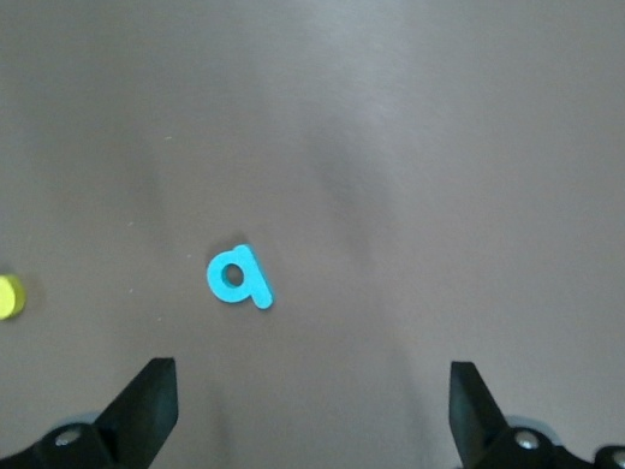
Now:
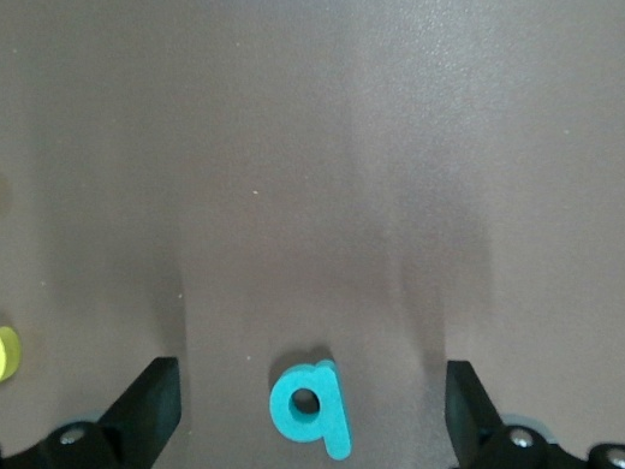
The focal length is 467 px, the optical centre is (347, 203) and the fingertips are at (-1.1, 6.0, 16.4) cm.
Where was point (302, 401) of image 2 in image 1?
[233, 276]
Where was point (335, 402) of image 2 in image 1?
[254, 269]
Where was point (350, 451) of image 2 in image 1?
[272, 300]
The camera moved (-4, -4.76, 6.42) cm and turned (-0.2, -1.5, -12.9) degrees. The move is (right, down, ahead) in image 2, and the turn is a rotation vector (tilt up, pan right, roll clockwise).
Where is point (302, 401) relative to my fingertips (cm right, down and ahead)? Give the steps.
Match in image 1: (233, 276)
Lens distortion: small
With the camera's turn undone = (233, 276) rotated by (0.2, 1.5, 12.9) degrees = (233, 248)
Disparity in y = 248 - 401 = -153 px
Pixels from centre = 248 - 203 = 45 px
Depth = (focal length * move down - pixels from centre * move ahead) / disparity = (467 * (-4.76) - 45 * 6.42) / (-153) = (-2222.92 - 288.9) / (-153) = -2511.82 / (-153) = 16.4 cm
Right of the camera = (x - centre x) * depth / focal length = (302 - 347) * 16.4 / 467 = -1.6 cm
Down from the camera = (y - centre y) * depth / focal length = (401 - 203) * 16.4 / 467 = 7.0 cm
From the fingertips = (right, down, depth) - fingertips = (-1.6, 7.0, 16.4) - (-1.1, 6.0, 16.4) = (-0.5, 1.0, 0.0) cm
If I closed now, would that point be between the fingertips? yes
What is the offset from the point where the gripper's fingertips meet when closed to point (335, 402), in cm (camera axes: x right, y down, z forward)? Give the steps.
Match in image 1: (254, 269)
Lens distortion: small
With the camera's turn undone = (254, 269) rotated by (0.2, 1.5, 12.9) degrees = (254, 246)
Disparity in y = 246 - 402 = -156 px
Pixels from centre = 246 - 203 = 43 px
Depth = (focal length * move down - pixels from centre * move ahead) / disparity = (467 * (-4.76) - 43 * 6.42) / (-156) = (-2222.92 - 276.06) / (-156) = -2498.98 / (-156) = 16.0 cm
Right of the camera = (x - centre x) * depth / focal length = (335 - 347) * 16.0 / 467 = -0.4 cm
Down from the camera = (y - centre y) * depth / focal length = (402 - 203) * 16.0 / 467 = 6.8 cm
From the fingertips = (right, down, depth) - fingertips = (-0.4, 6.8, 16.0) - (-1.1, 6.0, 16.4) = (0.7, 0.8, -0.4) cm
If I closed now, would that point be between the fingertips? yes
